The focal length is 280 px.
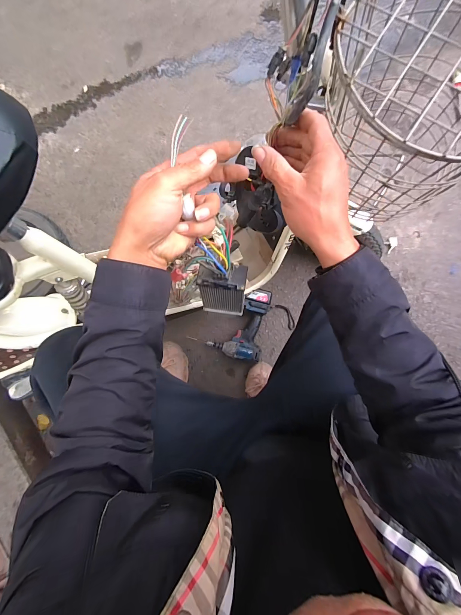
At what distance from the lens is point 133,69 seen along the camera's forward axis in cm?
103.3

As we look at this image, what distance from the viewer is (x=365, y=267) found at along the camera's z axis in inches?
11.45

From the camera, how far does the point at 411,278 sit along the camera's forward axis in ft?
3.50

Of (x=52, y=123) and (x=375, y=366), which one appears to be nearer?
(x=375, y=366)

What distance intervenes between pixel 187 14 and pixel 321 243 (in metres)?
1.35

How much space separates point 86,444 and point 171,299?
397 mm

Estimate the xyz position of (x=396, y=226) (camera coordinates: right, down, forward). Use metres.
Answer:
(0.639, -0.312, 1.064)

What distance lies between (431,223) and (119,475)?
1.29 m

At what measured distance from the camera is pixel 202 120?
103.1 cm

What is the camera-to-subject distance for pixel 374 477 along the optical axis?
0.26 meters

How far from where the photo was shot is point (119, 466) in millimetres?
282

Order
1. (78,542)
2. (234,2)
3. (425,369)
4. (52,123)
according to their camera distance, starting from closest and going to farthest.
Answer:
(78,542)
(425,369)
(52,123)
(234,2)

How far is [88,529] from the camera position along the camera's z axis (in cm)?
21.8

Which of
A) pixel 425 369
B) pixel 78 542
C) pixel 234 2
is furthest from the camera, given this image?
pixel 234 2

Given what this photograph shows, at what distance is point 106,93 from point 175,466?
1246mm

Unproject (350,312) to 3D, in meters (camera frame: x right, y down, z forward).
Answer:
(0.132, 0.006, 0.306)

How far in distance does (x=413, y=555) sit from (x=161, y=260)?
0.30 metres

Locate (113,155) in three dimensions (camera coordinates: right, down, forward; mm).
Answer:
(-416, -540, 987)

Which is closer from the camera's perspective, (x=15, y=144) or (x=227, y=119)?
(x=15, y=144)

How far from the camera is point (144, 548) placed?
21.1cm

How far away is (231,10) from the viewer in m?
1.10

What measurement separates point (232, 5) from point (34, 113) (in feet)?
2.88

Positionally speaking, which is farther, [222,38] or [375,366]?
[222,38]
